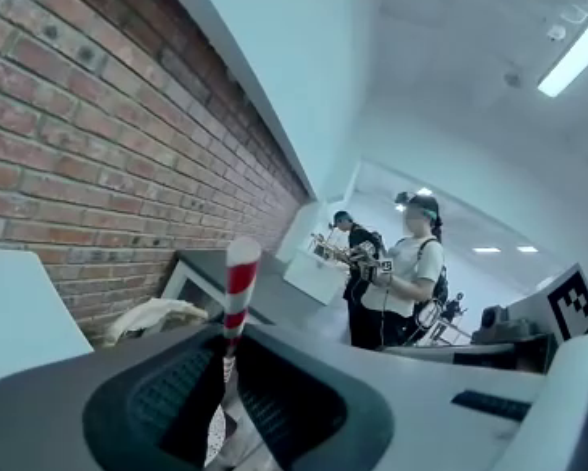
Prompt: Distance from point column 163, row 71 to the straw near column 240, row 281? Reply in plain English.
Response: Just about 68.5 cm.

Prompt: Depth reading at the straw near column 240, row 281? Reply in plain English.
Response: The camera is 7.5 cm from the straw near column 240, row 281.

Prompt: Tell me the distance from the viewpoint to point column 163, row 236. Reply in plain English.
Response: Looks like 84.8 cm.

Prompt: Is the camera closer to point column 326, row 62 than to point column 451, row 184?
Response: yes

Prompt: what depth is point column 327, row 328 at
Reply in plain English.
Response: 118.0 cm.

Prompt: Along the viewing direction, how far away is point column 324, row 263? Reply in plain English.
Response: It's roughly 152.8 cm from the lens.

